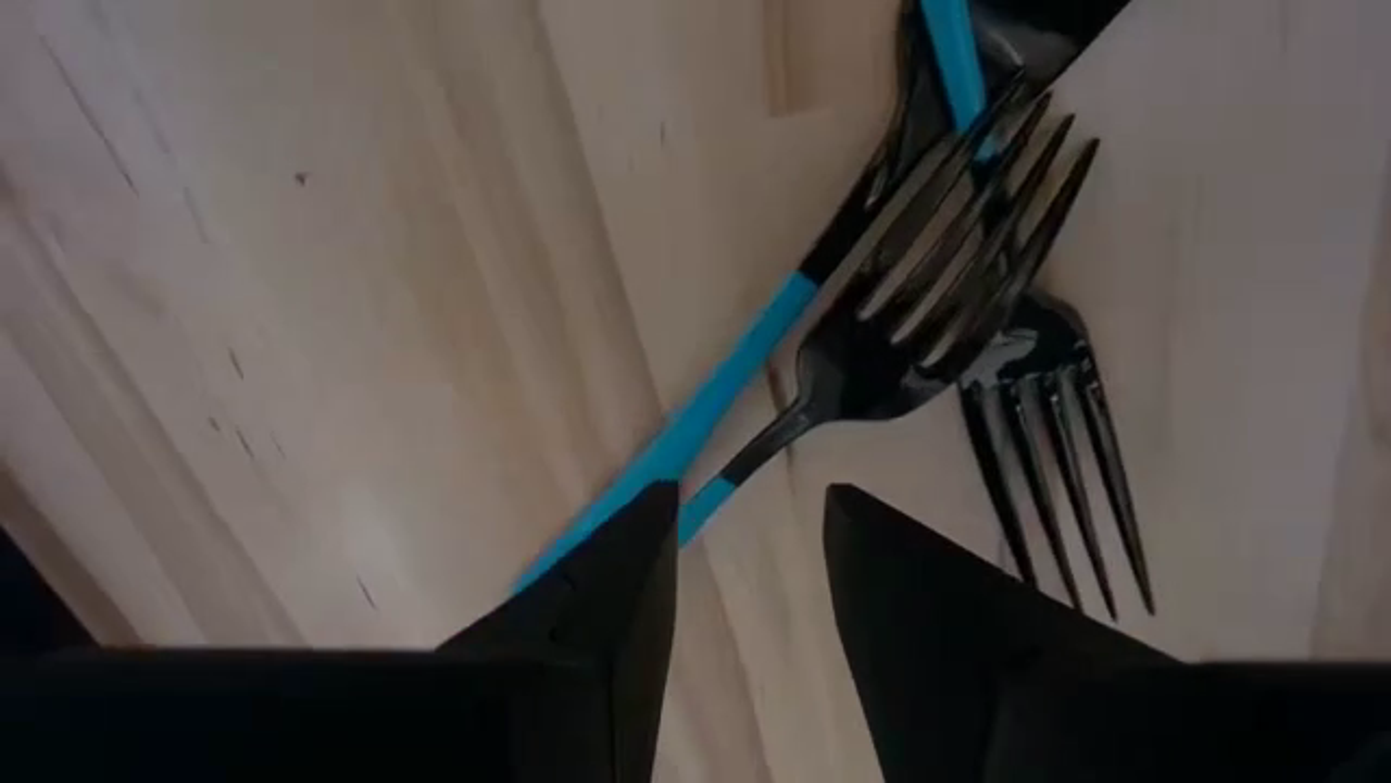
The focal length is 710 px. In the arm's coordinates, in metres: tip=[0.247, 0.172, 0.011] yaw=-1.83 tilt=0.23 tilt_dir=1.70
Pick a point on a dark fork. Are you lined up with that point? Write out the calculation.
Dark fork: at (881, 357)
Going straight down, the gripper lands at: (780, 457)
Offset right in the picture ≈ 0.015 m
Offset up in the picture ≈ 0.026 m
Picture right, in the arm's axes = (cos(yaw), sin(yaw)) = (cos(-1.83), sin(-1.83)) = (-0.256, -0.967)
Picture up, in the arm's axes = (-sin(yaw), cos(yaw)) = (0.967, -0.256)
Move = offset right · picture right + offset up · picture up = 0.015 · (-0.256, -0.967) + 0.026 · (0.967, -0.256) = (0.021, -0.021) m
Target = tip + move = (0.247, 0.172) + (0.021, -0.021) = (0.268, 0.151) m
Distance to move = √(0.021² + (-0.021)²) = 0.030 m
Lined up (within 0.02 m)? 0.030 ≥ 0.02, so no
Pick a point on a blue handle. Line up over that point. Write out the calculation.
Blue handle: at (663, 460)
Going straight down, the gripper lands at: (780, 457)
Offset right in the picture ≈ -0.022 m
Offset up in the picture ≈ -0.003 m
Picture right, in the arm's axes = (cos(yaw), sin(yaw)) = (cos(-1.83), sin(-1.83)) = (-0.256, -0.967)
Picture up, in the arm's axes = (-sin(yaw), cos(yaw)) = (0.967, -0.256)
Move = offset right · picture right + offset up · picture up = -0.022 · (-0.256, -0.967) + (-0.003) · (0.967, -0.256) = (0.003, 0.022) m
Target = tip + move = (0.247, 0.172) + (0.003, 0.022) = (0.250, 0.194) m
Distance to move = √(0.003² + 0.022²) = 0.022 m
Lined up to begin with (within 0.02 m)? 0.022 ≥ 0.02, so no
